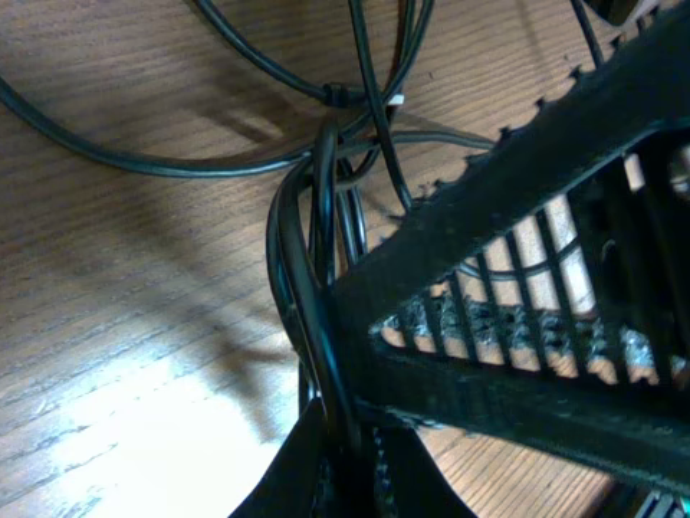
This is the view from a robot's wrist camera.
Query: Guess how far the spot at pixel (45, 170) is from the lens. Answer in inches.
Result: 5.4 in
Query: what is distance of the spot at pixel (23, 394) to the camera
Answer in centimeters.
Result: 13.4 cm
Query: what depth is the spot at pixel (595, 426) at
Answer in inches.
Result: 2.2 in
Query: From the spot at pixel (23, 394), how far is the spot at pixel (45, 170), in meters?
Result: 0.065 m
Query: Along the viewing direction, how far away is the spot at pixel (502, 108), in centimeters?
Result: 24.1 cm
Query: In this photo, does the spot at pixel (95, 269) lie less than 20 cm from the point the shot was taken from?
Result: yes
